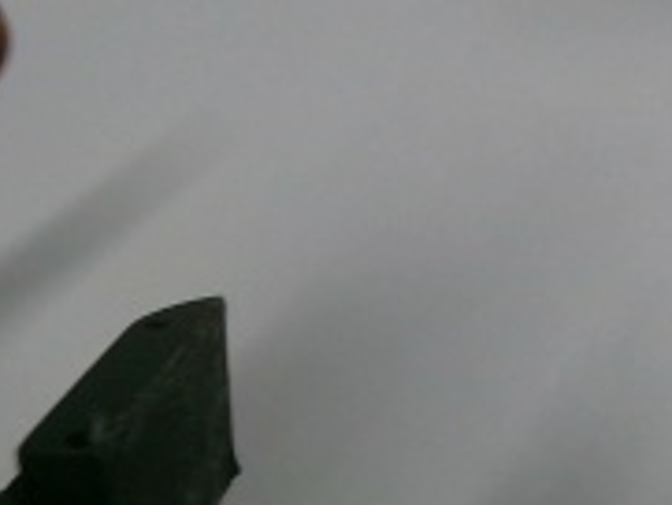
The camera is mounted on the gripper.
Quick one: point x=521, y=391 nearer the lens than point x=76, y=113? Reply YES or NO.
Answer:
YES
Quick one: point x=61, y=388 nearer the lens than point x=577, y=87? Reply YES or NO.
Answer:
YES
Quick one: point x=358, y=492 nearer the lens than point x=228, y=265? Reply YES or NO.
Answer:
YES
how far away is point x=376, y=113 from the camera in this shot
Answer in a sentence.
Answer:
In camera coordinates, point x=376, y=113 has a depth of 20.7 cm.
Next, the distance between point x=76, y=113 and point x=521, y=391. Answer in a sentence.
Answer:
The distance of point x=76, y=113 from point x=521, y=391 is about 13.2 cm.
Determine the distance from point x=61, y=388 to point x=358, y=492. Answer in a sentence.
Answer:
From point x=61, y=388 to point x=358, y=492 it is 6.6 cm.
